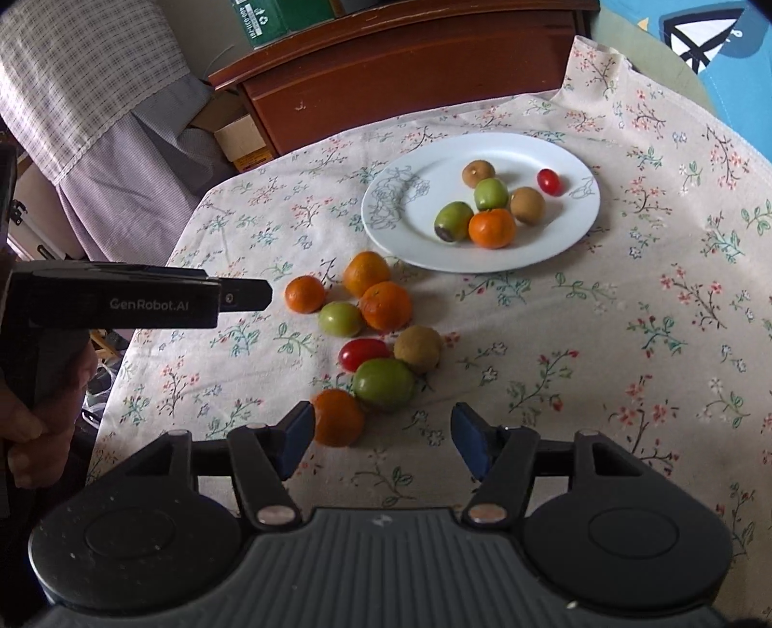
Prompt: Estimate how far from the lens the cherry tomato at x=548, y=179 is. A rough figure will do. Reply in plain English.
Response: Measured from the camera, the cherry tomato at x=548, y=179 is 26 cm away.

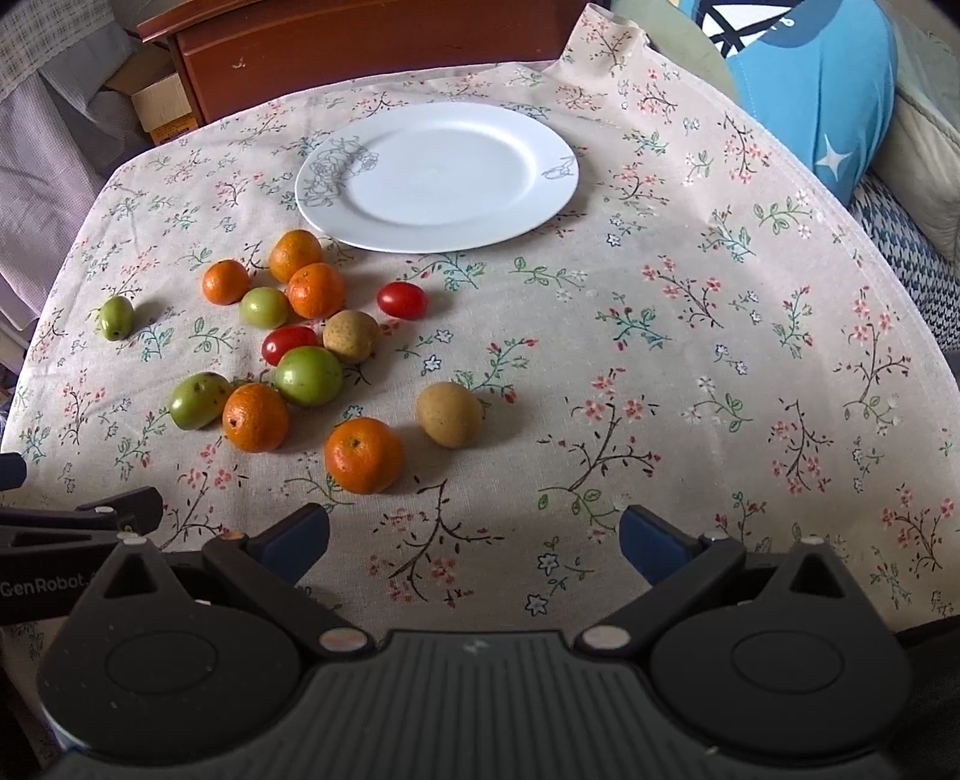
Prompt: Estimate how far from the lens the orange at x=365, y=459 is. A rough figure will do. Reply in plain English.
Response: Measured from the camera, the orange at x=365, y=459 is 18 cm away.

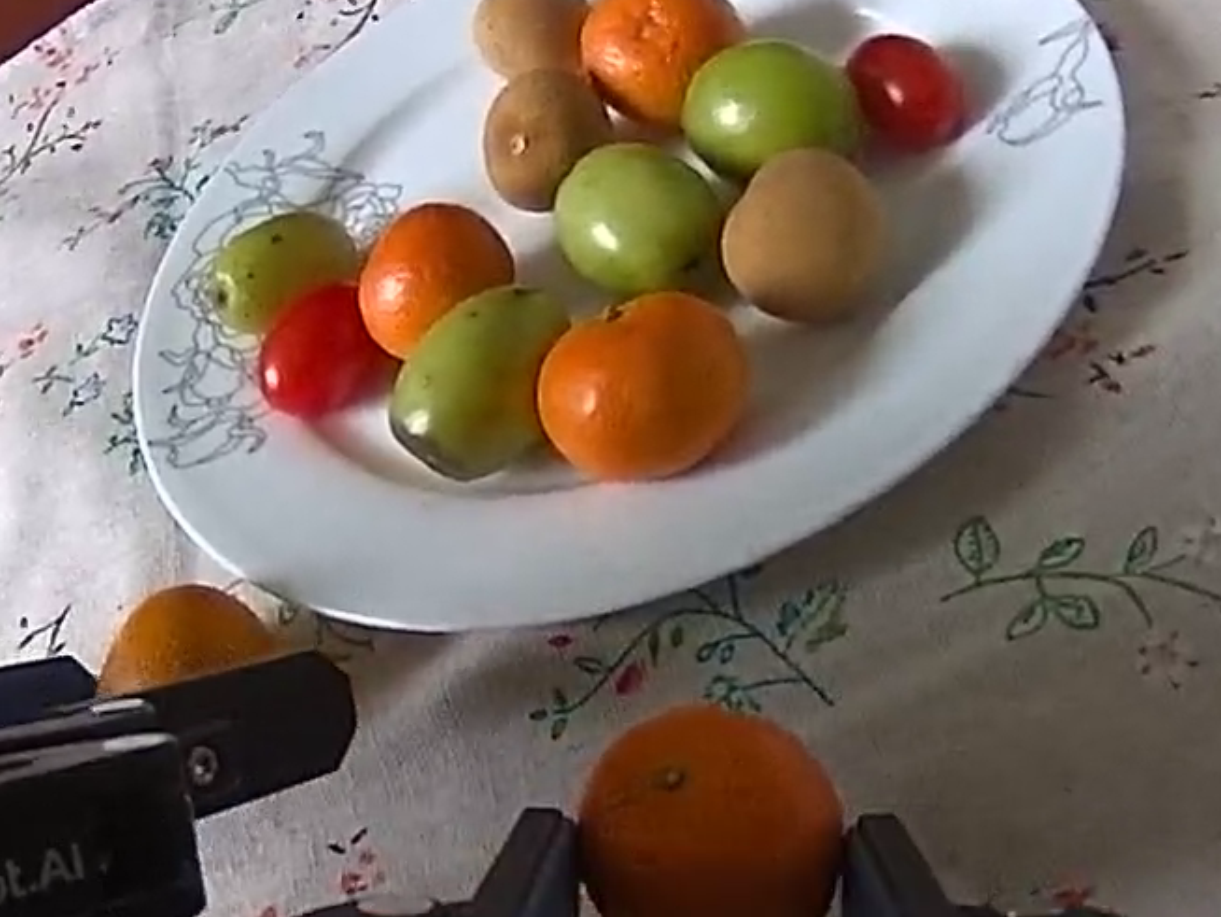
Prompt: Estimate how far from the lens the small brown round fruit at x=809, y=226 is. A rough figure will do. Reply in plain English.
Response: Measured from the camera, the small brown round fruit at x=809, y=226 is 23 cm away.

